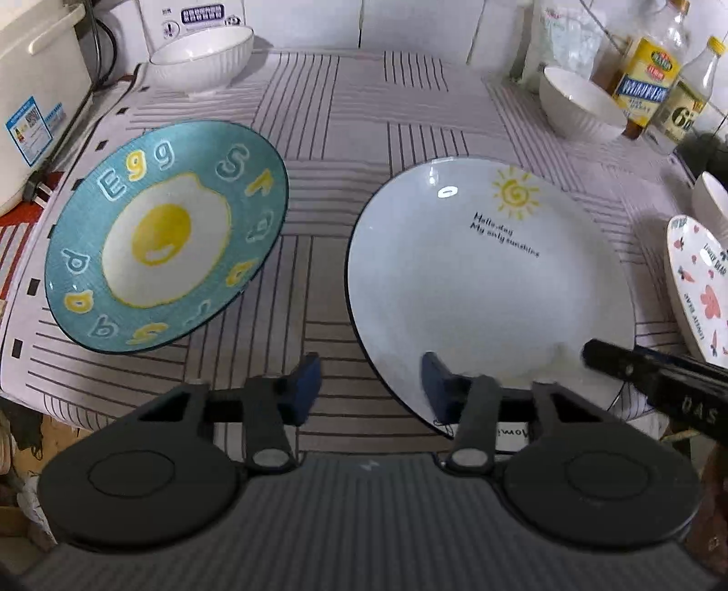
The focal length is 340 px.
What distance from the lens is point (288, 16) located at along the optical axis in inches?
12.93

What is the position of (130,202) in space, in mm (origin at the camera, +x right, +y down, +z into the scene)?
(-201, -68, 236)

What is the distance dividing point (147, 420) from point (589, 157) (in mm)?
455

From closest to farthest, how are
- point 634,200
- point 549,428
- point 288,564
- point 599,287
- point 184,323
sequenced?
point 288,564 < point 549,428 < point 184,323 < point 599,287 < point 634,200

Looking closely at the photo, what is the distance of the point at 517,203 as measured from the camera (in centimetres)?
24.5

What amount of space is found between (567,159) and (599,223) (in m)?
0.090

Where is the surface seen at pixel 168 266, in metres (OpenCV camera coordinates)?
(-0.142, -0.011, 0.215)

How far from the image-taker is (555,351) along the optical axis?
0.204 meters

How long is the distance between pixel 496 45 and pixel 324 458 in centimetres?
50.7

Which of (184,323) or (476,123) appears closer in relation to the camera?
(184,323)

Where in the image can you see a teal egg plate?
[169,236]

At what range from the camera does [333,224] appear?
24.4 cm

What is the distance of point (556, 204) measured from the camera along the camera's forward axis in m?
0.237

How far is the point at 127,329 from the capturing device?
7.18 inches

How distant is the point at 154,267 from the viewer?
0.213 metres

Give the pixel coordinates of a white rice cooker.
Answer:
[36,100]

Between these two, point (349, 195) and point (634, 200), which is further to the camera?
point (634, 200)

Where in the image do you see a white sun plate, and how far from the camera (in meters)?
(491, 282), 0.225 meters

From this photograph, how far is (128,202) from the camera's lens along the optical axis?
235mm

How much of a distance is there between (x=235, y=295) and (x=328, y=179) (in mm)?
129

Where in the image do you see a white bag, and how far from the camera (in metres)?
[563, 41], 0.298 metres
